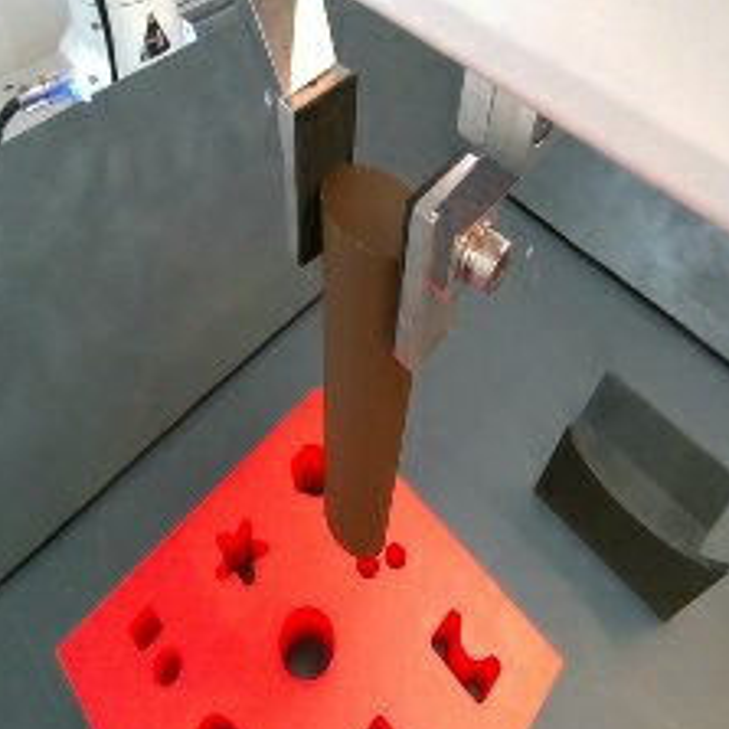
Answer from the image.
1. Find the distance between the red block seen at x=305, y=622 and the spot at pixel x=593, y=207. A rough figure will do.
455 mm
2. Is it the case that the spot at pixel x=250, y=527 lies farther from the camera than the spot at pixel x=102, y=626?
yes
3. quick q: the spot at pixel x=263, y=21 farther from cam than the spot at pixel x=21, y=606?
no
